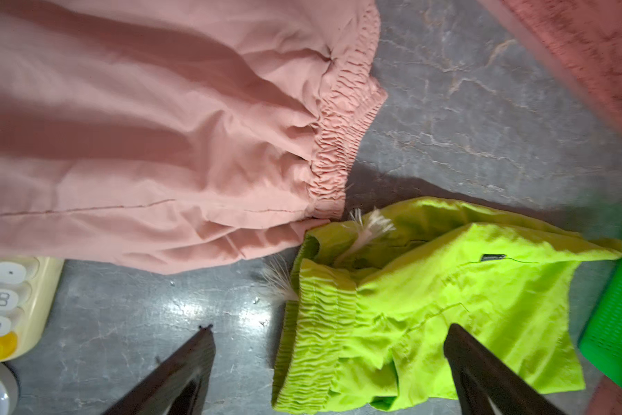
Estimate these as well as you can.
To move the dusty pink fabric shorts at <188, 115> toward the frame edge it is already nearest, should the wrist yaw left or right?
Right.

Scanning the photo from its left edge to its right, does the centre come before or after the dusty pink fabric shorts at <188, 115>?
After.

